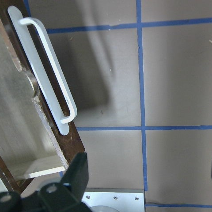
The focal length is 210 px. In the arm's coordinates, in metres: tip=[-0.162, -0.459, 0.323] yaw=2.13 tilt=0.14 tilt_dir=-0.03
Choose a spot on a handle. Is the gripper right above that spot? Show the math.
Handle: at (58, 70)
Where the gripper would land: (154, 76)
Gap right in the picture ≈ -0.144 m
Gap up in the picture ≈ 0.039 m
Picture right, in the arm's axes = (cos(yaw), sin(yaw)) = (cos(2.13), sin(2.13)) = (-0.531, 0.848)
Picture up, in the arm's axes = (-sin(yaw), cos(yaw)) = (-0.848, -0.531)
Move = gap right · picture right + gap up · picture up = -0.144 · (-0.531, 0.848) + 0.039 · (-0.848, -0.531) = (0.043, -0.143) m
New position = tip + move = (-0.162, -0.459) + (0.043, -0.143) = (-0.119, -0.602) m
Length of the move = √(0.043² + (-0.143)²) = 0.149 m
Lined up (within 0.02 m)? 0.149 ≥ 0.02, so no
